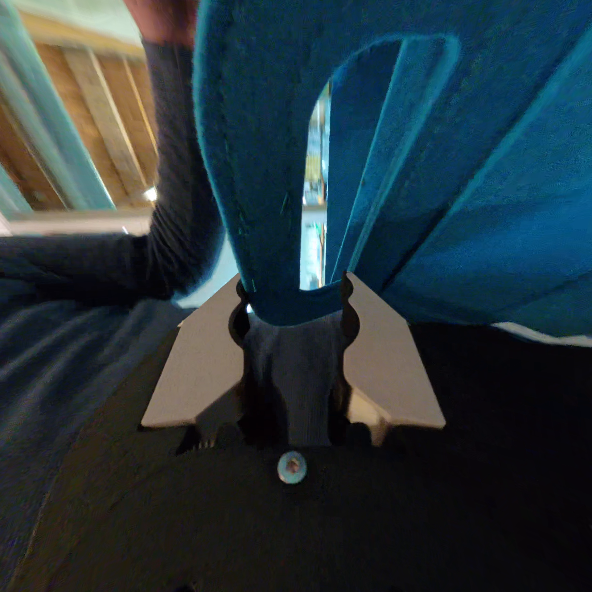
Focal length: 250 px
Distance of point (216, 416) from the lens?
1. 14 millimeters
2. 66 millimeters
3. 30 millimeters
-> 2
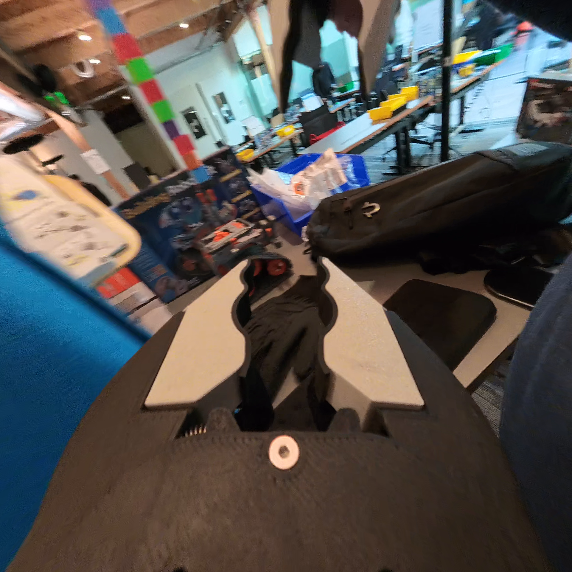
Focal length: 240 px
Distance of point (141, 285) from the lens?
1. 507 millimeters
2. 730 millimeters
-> 2
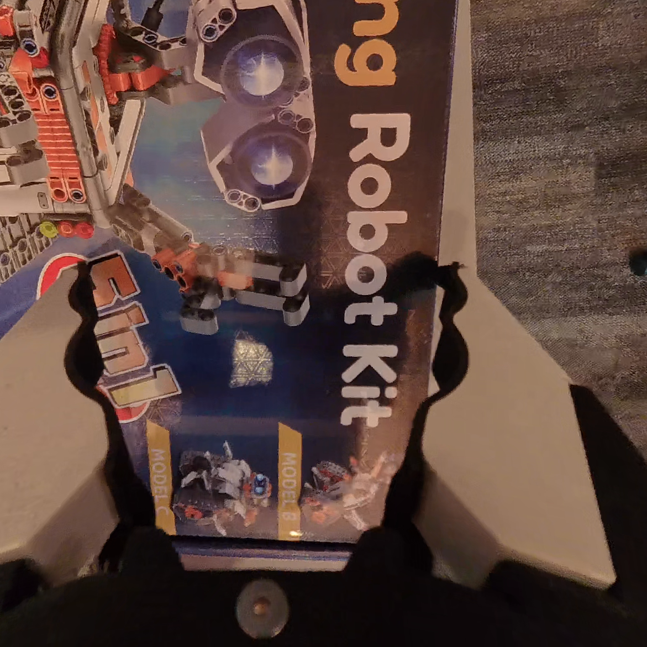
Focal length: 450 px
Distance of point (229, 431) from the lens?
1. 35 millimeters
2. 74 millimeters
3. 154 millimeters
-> 3
